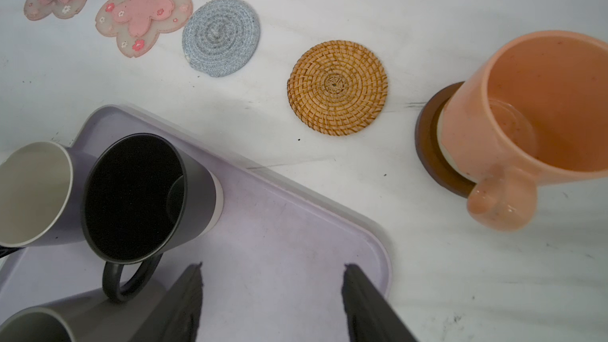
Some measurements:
**Question:** Compared to the peach mug, is the woven tan disc more to the left or to the right in this photo?
**Answer:** left

**Question:** Quick check: is the gripper on the right side of the brown coaster located at x=435, y=163? Yes or no?
**Answer:** no

**Question:** Answer up or down. In the frame, which way is the brown coaster located at x=435, y=163 from the woven tan disc?
**Answer:** down

**Question:** If the gripper moves 39 cm forward, will its fingertips undershoot the woven tan disc? Yes or no?
**Answer:** no

